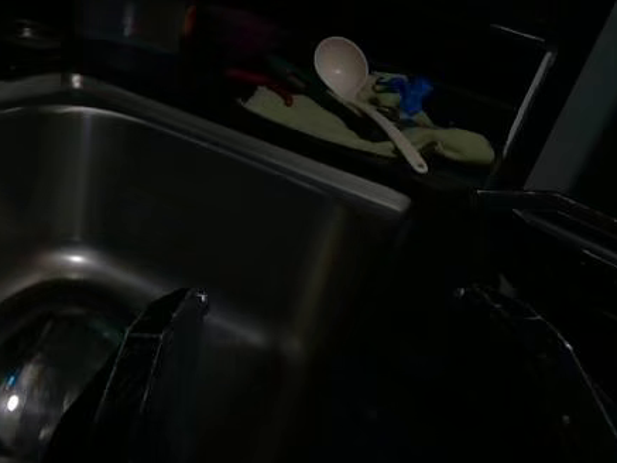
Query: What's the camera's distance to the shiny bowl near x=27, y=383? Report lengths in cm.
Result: Around 43.1 centimeters.
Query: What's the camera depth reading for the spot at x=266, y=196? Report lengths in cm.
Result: 55.5 centimeters.
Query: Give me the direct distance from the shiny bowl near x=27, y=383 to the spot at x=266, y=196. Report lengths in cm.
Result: About 26.2 centimeters apart.
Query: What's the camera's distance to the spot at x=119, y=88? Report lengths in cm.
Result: 59.5 centimeters, roughly.
